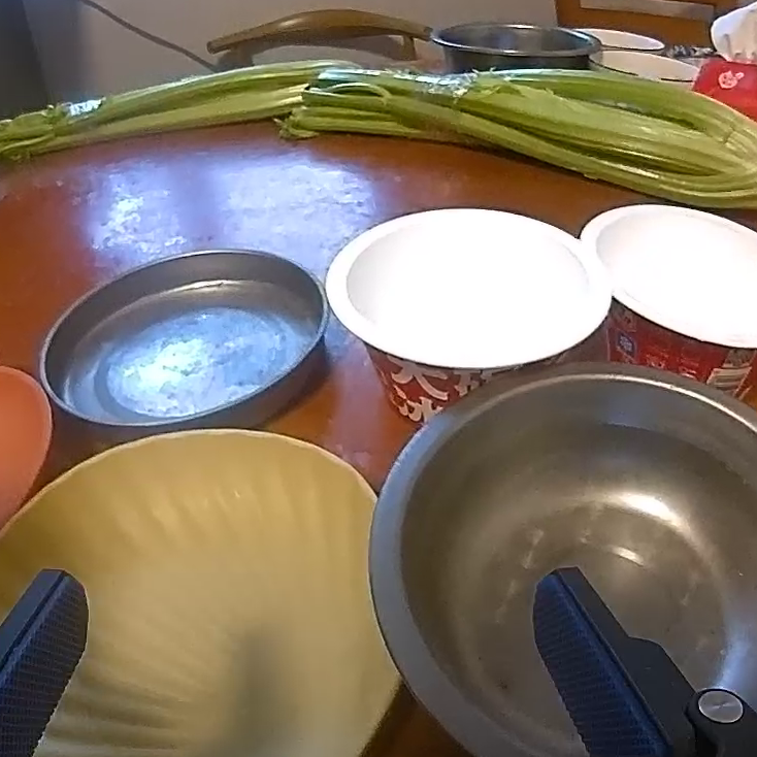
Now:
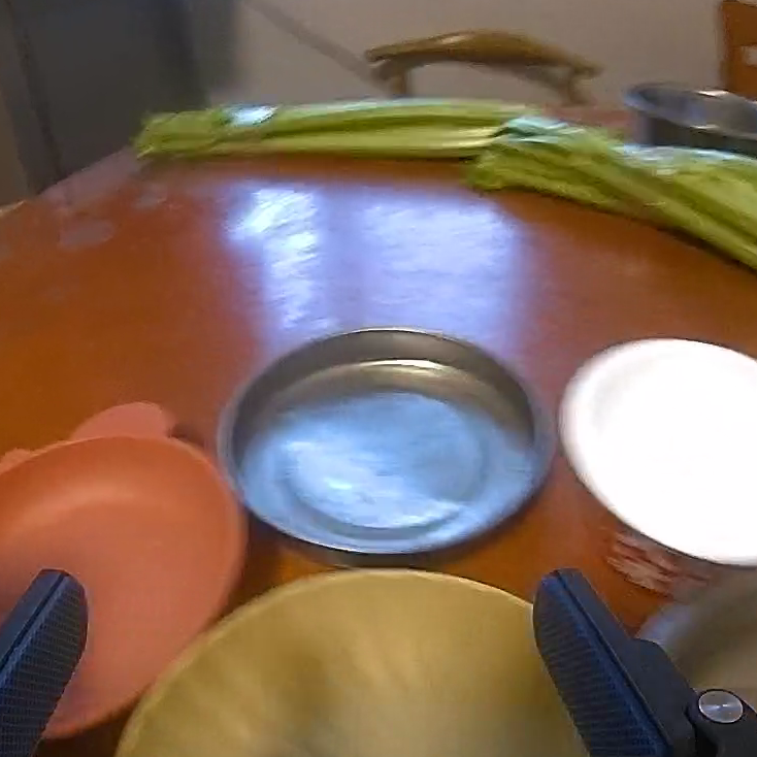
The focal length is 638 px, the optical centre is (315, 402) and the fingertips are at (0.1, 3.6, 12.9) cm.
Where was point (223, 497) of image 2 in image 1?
[40, 403]
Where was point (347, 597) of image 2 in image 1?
[139, 460]
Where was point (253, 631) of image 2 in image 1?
[56, 501]
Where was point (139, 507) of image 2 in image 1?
out of view
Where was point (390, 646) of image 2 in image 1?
[184, 498]
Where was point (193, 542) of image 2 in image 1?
[14, 443]
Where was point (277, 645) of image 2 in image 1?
[80, 510]
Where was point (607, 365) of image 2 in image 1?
[374, 236]
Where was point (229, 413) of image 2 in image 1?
[49, 340]
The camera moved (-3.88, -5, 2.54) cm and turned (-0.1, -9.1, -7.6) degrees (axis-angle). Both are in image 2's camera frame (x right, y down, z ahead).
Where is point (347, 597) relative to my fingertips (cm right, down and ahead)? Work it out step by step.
Match in image 1: (139, 460)
Lens distortion: small
With the camera's turn undone = (139, 460) rotated by (0.1, 9.1, 7.6) degrees = (238, 441)
Disparity in y = 441 - 597 = -156 px
Pixels from centre = 441 - 402 = 39 px
Depth = (focal length · move down - pixels from centre · move ahead) / disparity = (638 · (-5) - 39 · 2.54) / (-156) = (-3190 - 99.06) / (-156) = -3289.06 / (-156) = 21.1 cm
Right of the camera ≈ 1.1 cm
Down from the camera ≈ 6.7 cm
From the fingertips = (right, down, depth) - fingertips = (1.1, 6.7, 21.1) - (0.1, 3.6, 12.9) = (1.0, 3.1, 8.2) cm
Between the fingers? no
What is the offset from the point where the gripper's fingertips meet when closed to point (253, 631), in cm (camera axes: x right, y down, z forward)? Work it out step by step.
Match in image 1: (56, 501)
Lens distortion: noticeable, but triangulation still works here
With the camera's turn undone = (56, 501) rotated by (0.1, 9.1, 7.6) degrees = (158, 468)
Disparity in y = 468 - 631 = -163 px
Pixels from centre = 468 - 402 = 66 px
Depth = (focal length · move down - pixels from centre · move ahead) / disparity = (638 · (-5) - 66 · 2.54) / (-163) = (-3190 - 167.64) / (-163) = -3357.64 / (-163) = 20.6 cm
Right of the camera ≈ -2.1 cm
Down from the camera ≈ 7.8 cm
From the fingertips = (right, down, depth) - fingertips = (-2.1, 7.8, 20.6) - (0.1, 3.6, 12.9) = (-2.2, 4.2, 7.7) cm
Between the fingers? no
